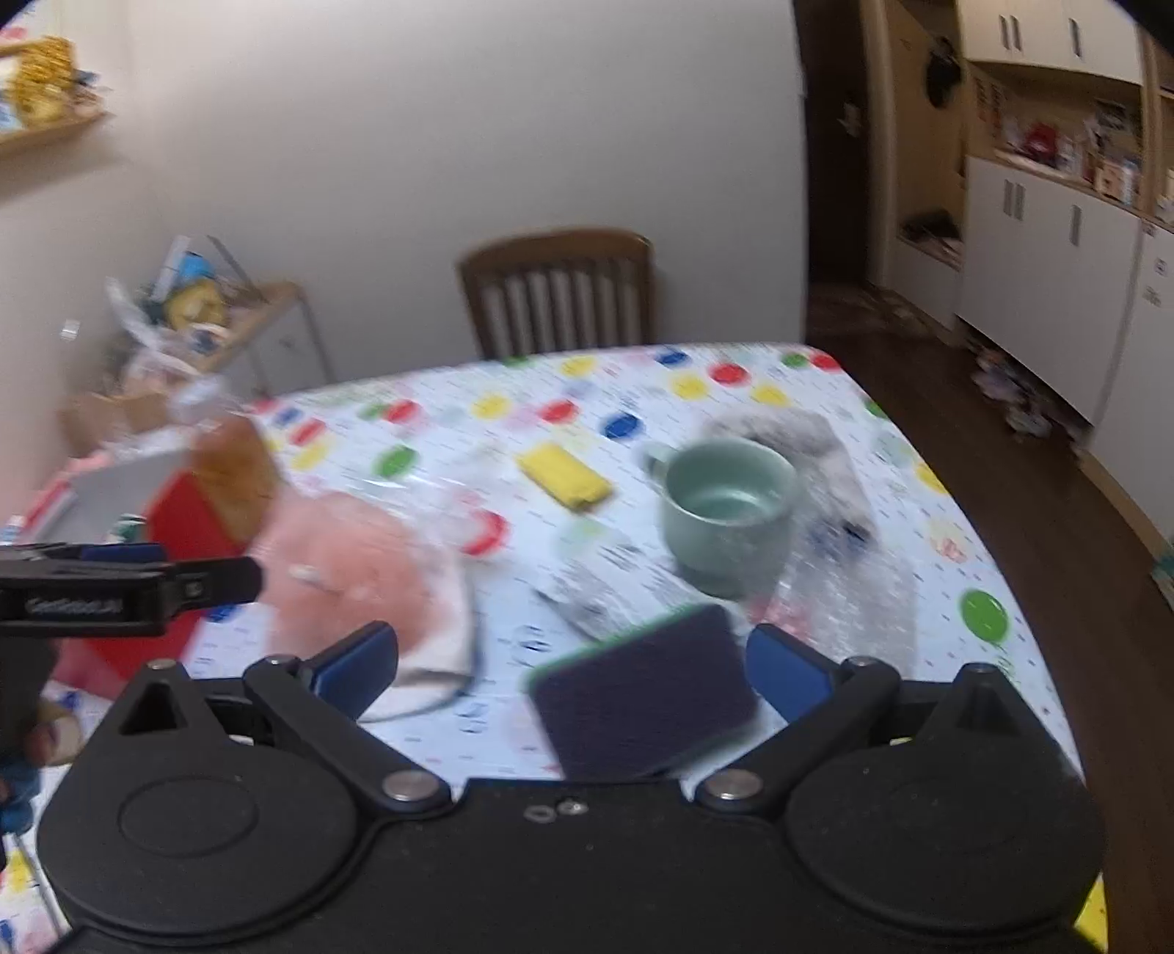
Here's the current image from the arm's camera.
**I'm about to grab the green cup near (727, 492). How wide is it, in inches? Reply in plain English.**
For the green cup near (727, 492), the width is 3.2 inches.

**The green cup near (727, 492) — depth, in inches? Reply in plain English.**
The distance between the lens and the green cup near (727, 492) is 14.7 inches.

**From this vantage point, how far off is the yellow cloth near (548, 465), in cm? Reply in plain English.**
The range from the camera to the yellow cloth near (548, 465) is 46.6 centimetres.

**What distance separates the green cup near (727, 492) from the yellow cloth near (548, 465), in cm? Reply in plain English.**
The yellow cloth near (548, 465) lies at a distance from the green cup near (727, 492) of about 16.1 centimetres.

